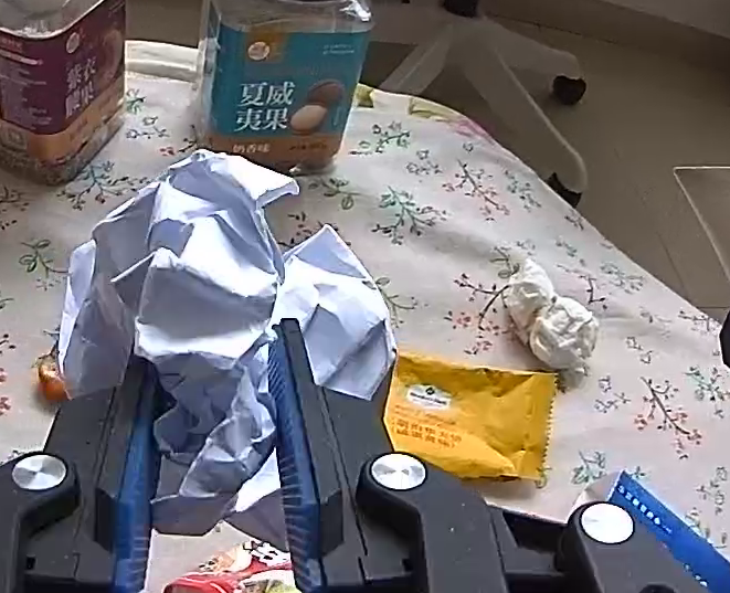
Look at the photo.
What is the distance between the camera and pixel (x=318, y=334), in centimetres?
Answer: 14 centimetres
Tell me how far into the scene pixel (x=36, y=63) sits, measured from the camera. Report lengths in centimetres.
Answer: 32 centimetres
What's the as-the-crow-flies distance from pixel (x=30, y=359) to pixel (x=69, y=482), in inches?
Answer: 11 inches
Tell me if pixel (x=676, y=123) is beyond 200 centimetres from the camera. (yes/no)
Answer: no
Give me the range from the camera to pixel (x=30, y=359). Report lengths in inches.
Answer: 13 inches
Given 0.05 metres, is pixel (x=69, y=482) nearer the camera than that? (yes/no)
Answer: no
